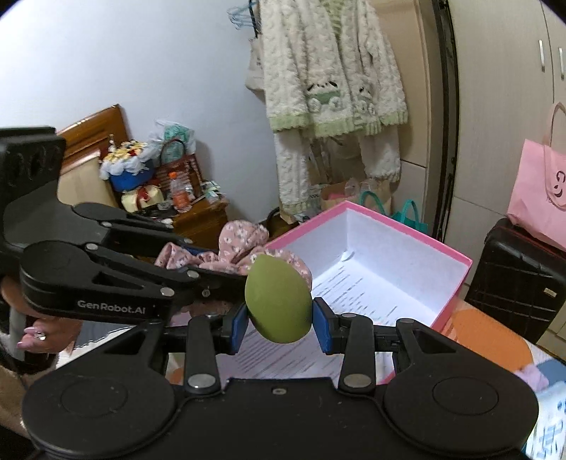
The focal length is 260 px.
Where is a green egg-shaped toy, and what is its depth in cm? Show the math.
Pixel: (278, 299)
Edge pixels: (278, 257), (278, 343)
Apparent size = 343 - 257 = 86 px
Actual size ≈ 4.7 cm
Depth = focal length × actual size / apparent size = 260 × 4.7 / 86 = 14.2 cm
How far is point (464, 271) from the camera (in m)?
0.247
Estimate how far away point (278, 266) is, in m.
0.135
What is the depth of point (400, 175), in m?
1.129
